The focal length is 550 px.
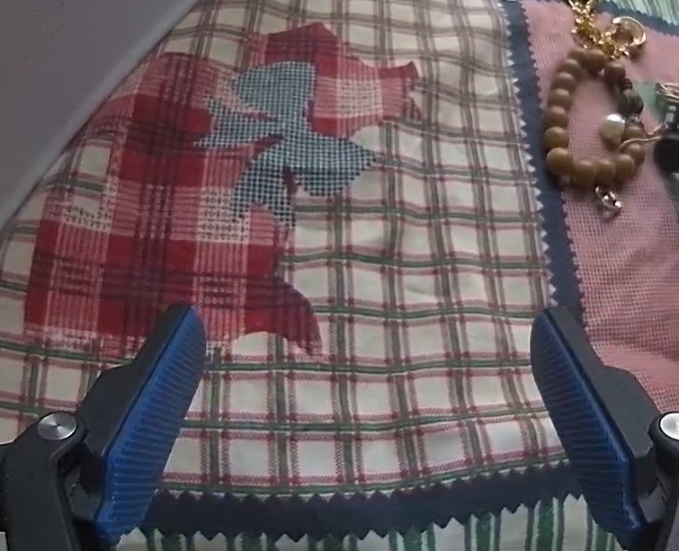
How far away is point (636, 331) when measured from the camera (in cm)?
19.5

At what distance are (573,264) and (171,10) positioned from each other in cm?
18.7

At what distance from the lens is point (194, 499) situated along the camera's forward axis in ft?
0.474

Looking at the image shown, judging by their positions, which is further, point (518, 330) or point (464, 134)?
point (464, 134)

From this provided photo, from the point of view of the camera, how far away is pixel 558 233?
204 millimetres

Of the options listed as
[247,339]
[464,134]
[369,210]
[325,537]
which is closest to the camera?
[325,537]

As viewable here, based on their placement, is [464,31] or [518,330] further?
[464,31]

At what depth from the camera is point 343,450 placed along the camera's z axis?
0.516 ft

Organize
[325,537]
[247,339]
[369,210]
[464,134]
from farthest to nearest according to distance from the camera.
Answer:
1. [464,134]
2. [369,210]
3. [247,339]
4. [325,537]

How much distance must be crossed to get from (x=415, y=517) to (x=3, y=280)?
0.142 metres

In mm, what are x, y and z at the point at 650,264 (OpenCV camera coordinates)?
(130, 0, 208)

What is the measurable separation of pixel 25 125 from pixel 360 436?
138 millimetres

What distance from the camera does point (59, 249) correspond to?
0.532ft

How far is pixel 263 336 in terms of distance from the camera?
16.8cm

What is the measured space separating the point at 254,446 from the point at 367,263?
0.229 feet

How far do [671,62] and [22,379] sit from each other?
1.120 ft

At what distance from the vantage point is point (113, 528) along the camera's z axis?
0.238ft

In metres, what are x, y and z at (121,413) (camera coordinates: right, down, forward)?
(-0.036, 0.024, 0.086)

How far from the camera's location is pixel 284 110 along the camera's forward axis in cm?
19.8

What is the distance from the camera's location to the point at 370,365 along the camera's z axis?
171 millimetres

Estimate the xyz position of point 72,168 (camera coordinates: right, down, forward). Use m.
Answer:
(-0.090, -0.033, 0.169)

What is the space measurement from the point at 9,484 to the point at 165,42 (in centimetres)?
18.1
